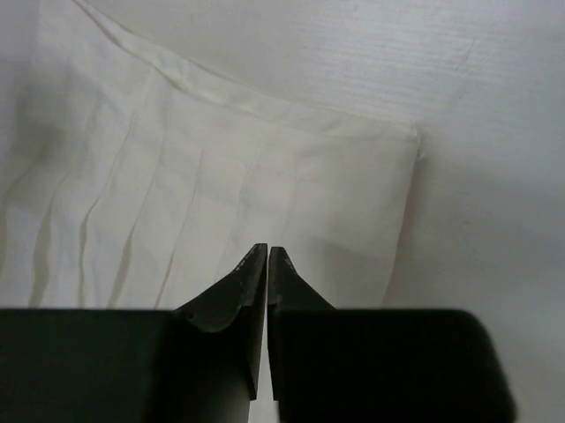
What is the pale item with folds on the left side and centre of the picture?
A piece of white or cream fabric
the depth at the spot at (221, 176) in cm? Roughly is fine. Answer in a sentence.
The spot at (221, 176) sits 25 cm from the camera.
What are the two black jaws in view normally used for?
Gripping and picking up objects
How far do you reckon the spot at (221, 176) is from the table at (485, 88) in cm? Roughly is fine. Answer in a sentence.
The distance from the spot at (221, 176) to the table at (485, 88) is 17 cm.
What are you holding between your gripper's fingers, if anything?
Nothing clearly visible
